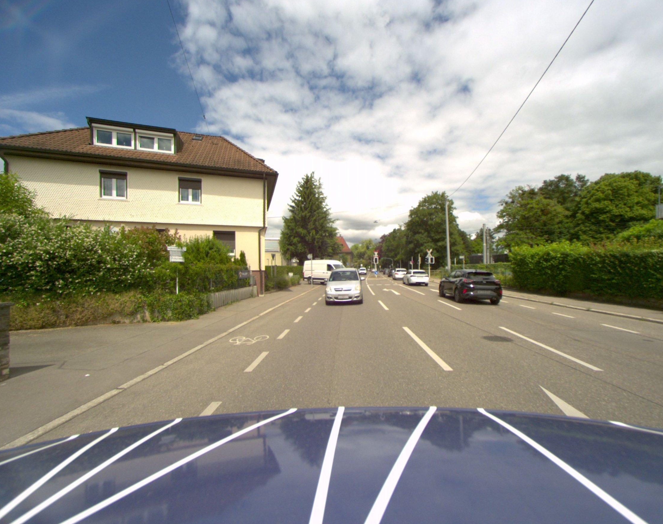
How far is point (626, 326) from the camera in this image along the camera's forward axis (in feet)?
23.9

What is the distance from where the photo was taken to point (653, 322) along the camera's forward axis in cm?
749

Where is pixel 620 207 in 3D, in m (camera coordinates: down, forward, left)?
(-8.43, 40.54, -44.85)

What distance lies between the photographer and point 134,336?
703 centimetres

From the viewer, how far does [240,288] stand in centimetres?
1329

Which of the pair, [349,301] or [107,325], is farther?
[349,301]

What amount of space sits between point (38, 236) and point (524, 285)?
69.5ft

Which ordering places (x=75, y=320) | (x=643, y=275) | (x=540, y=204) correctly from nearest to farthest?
(x=75, y=320) < (x=643, y=275) < (x=540, y=204)

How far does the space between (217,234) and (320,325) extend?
10.2 metres

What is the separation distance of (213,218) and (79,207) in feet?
19.5

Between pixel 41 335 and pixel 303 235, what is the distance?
33.2 meters

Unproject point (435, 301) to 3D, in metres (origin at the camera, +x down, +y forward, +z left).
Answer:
(1.87, 12.62, -4.95)

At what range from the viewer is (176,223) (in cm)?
1481

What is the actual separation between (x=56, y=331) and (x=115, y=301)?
1.37 metres

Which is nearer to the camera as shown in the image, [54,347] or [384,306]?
[54,347]

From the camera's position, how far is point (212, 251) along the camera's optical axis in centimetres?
1307

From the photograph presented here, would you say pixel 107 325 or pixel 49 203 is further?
pixel 49 203

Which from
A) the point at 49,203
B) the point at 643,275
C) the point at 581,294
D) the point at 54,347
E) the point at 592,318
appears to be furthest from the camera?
the point at 49,203

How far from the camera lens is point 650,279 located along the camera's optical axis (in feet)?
29.7

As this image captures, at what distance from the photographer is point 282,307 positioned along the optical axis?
12.6 meters

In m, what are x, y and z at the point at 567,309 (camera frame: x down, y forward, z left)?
(1.91, 10.53, -9.54)

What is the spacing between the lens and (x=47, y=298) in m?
7.19

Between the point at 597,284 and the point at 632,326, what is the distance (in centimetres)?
474
